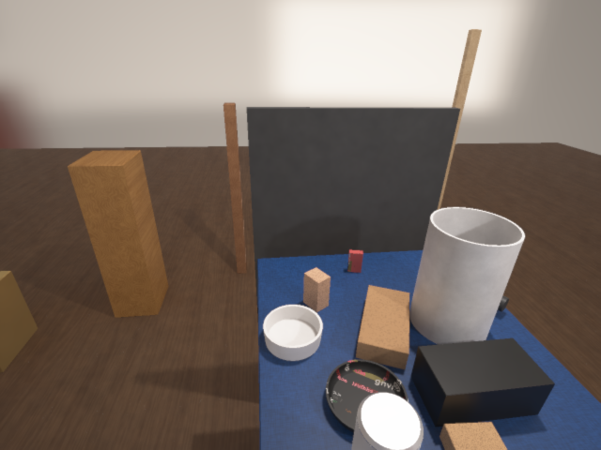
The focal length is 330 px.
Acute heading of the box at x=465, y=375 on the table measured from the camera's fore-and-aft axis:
82°
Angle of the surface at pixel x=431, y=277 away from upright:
0°
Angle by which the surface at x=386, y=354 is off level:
90°
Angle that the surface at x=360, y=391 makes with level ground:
0°
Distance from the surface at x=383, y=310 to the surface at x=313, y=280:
139 mm
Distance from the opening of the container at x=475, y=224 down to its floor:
204 mm
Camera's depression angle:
27°
